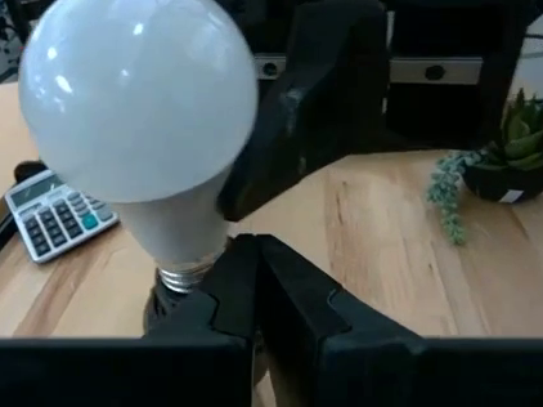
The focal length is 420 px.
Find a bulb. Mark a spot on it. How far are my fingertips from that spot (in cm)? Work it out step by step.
Where the fingertips would meet: pixel (256, 251), depth: about 11.0 cm
Bulb: pixel (140, 95), depth: about 8.8 cm
Forward = object depth - fingertip depth = 8.8 - 11.0 = -2.2 cm
Right of the fingertips: about -2.6 cm
Down from the fingertips: about -3.6 cm
Straight-line distance = sqrt(forward^2 + right^2 + down^2) = sqrt((-2.2)^2 + (-2.6)^2 + (-3.6)^2) = 5.0 cm
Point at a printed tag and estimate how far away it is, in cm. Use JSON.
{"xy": [512, 195], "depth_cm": 42.5}
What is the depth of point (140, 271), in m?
0.48
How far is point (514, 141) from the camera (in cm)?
38.6
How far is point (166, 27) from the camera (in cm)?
9.0
